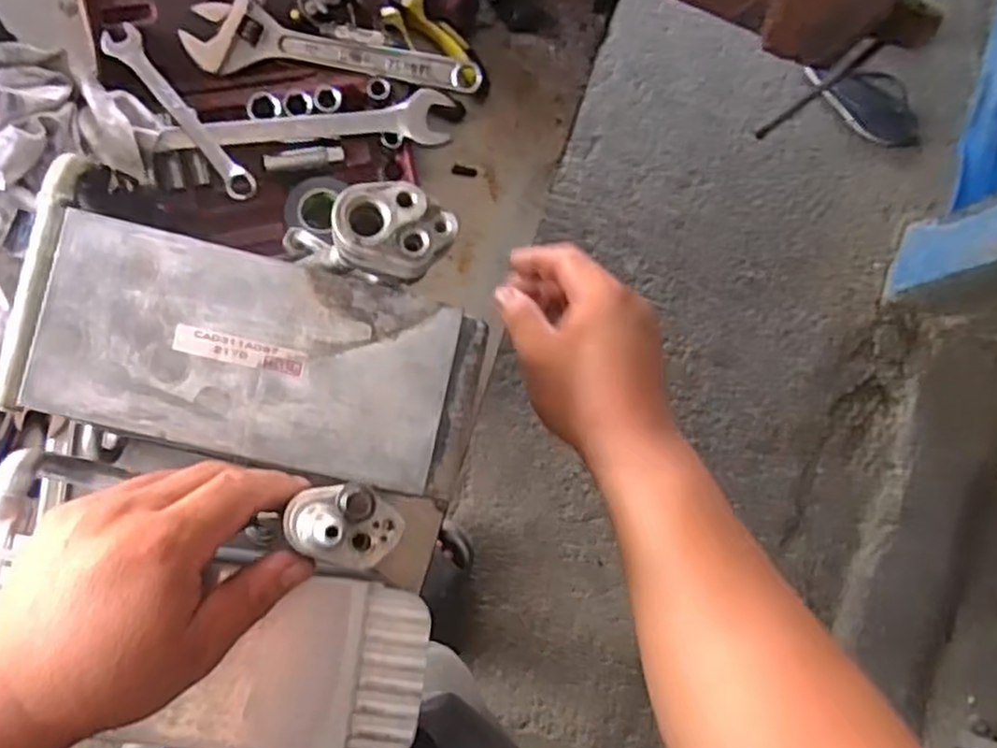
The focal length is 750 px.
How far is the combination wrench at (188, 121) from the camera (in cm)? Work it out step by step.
Edges: (106, 30), (251, 197)
Real size across the view ≈ 17.4 cm
Size in the image = √((251 - 106)² + (197 - 30)²) = 221 px
Depth = focal length × real size / size in the image = 750 × 17.4 / 221 = 59.0 cm
